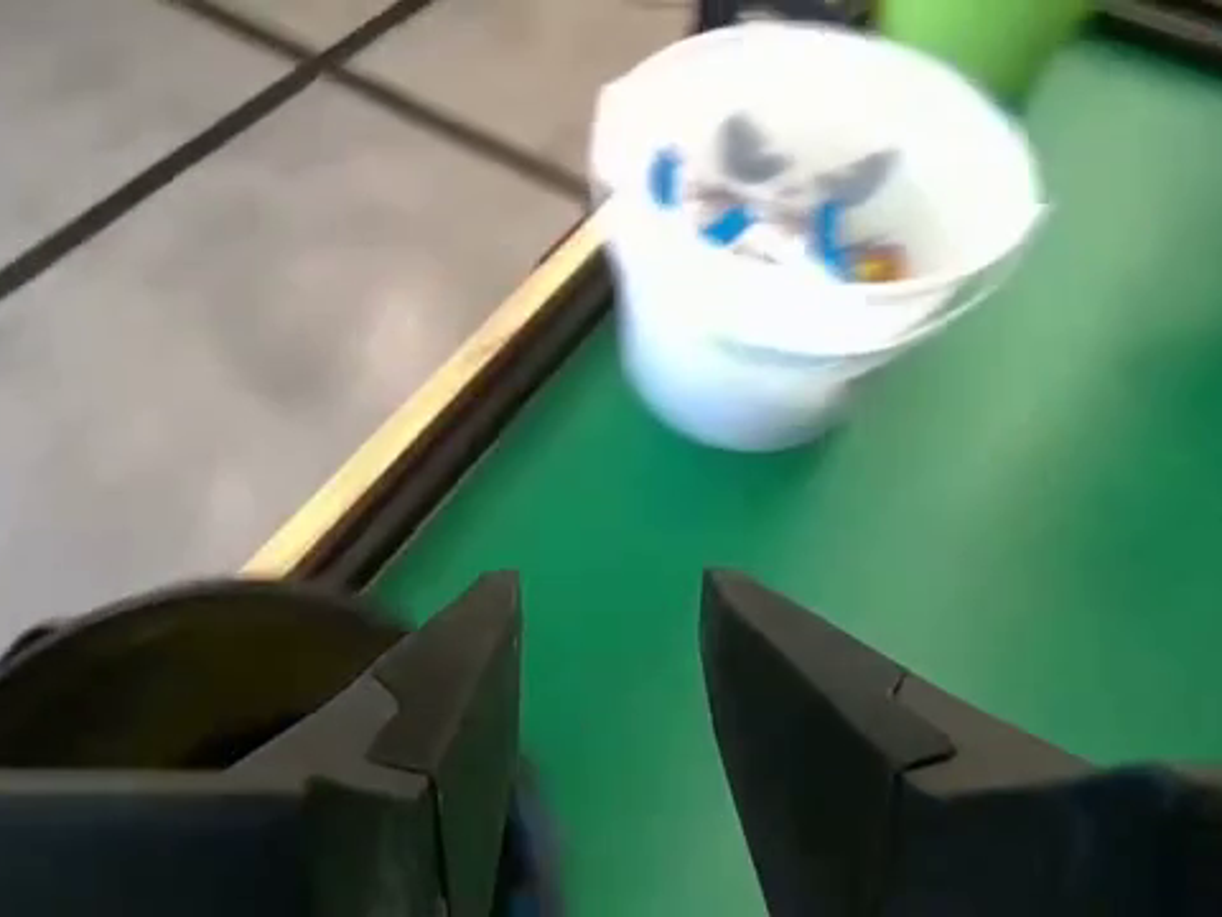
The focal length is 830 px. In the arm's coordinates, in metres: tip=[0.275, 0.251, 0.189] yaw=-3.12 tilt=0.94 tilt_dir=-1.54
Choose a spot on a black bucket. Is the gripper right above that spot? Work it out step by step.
Black bucket: at (146, 673)
Where the gripper would land: (591, 855)
Offset right in the image ≈ -0.117 m
Offset up in the image ≈ 0.030 m
Image right, in the arm's axes = (cos(yaw), sin(yaw)) = (cos(-3.12), sin(-3.12)) = (-1.000, -0.022)
Image up, in the arm's axes = (-sin(yaw), cos(yaw)) = (0.022, -1.000)
Move = offset right × image right + offset up × image up = -0.117 × (-1.000, -0.022) + 0.030 × (0.022, -1.000) = (0.118, -0.027) m
Target = tip + move = (0.275, 0.251) + (0.118, -0.027) = (0.393, 0.224) m
Distance to move = √(0.118² + (-0.027)²) = 0.121 m
Lined up (within 0.02 m)? 0.121 ≥ 0.02, so no
